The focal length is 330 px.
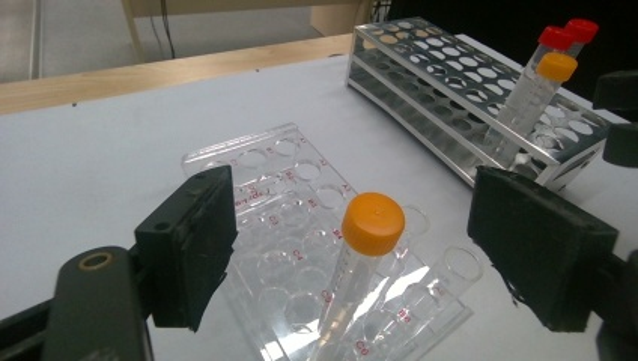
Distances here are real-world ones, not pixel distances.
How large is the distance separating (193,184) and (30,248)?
21.3 cm

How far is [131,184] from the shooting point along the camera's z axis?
10.35 inches

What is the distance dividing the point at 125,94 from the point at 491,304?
42.4 cm

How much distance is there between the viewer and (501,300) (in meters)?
0.228

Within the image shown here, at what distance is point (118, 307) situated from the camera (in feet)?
0.161

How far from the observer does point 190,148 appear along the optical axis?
0.300m

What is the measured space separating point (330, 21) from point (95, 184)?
7.111 feet

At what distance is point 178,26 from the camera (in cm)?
209.3

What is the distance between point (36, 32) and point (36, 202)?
7.560 ft

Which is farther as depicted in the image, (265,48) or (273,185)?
(265,48)

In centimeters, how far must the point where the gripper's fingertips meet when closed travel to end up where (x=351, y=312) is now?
6.2

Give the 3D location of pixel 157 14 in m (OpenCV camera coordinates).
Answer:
(-0.657, -0.677, 1.317)

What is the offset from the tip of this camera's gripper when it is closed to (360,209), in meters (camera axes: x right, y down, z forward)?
(0.004, 0.008, 0.001)

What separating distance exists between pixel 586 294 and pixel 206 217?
8.2 cm

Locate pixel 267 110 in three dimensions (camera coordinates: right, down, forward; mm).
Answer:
(-56, -76, 355)

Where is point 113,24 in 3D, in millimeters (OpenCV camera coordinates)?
(-1289, -980, 2033)

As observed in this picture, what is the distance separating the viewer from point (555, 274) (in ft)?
0.227

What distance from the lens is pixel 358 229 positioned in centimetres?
10.8

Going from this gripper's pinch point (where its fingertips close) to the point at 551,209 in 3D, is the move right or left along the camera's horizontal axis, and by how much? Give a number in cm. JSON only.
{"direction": "right", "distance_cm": 4.1}

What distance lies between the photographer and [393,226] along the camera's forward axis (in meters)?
0.110

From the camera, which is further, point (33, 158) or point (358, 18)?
point (358, 18)

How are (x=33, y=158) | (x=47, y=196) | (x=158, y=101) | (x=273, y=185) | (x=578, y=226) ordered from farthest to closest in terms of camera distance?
(x=158, y=101)
(x=33, y=158)
(x=47, y=196)
(x=273, y=185)
(x=578, y=226)

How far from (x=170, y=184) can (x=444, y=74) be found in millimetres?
260

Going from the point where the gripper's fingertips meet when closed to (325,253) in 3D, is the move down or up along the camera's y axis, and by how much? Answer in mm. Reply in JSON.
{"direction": "down", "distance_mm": 34}

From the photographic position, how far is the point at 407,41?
1.131ft

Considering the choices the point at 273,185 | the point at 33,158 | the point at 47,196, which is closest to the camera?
the point at 273,185

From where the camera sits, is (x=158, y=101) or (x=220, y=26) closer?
(x=158, y=101)
